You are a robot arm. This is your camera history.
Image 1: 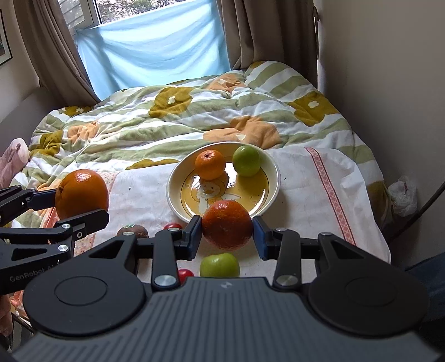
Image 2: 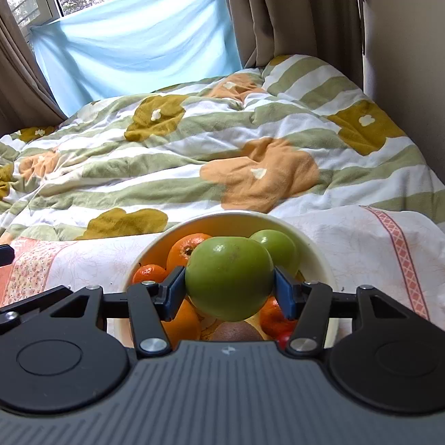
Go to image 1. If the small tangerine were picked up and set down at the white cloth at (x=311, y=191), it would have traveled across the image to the right.
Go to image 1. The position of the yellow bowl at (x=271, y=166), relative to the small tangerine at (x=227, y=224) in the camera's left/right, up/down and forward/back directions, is 3.3 inches to the right, 1.7 inches up and 9.5 inches forward.
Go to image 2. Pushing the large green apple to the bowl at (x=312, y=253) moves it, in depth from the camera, farther
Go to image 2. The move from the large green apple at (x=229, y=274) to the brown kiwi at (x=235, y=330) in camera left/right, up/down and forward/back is 0.2 inches to the right, 2.5 inches down and 2.6 inches forward.
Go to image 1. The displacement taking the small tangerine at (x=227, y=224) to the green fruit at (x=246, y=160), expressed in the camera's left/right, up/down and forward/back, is 1.4 inches to the right, 2.1 inches up and 9.3 inches forward.
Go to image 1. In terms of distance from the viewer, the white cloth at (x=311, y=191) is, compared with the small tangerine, farther.
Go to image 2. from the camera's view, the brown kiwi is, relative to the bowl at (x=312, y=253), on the left.
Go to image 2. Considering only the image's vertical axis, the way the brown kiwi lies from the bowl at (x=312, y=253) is down.
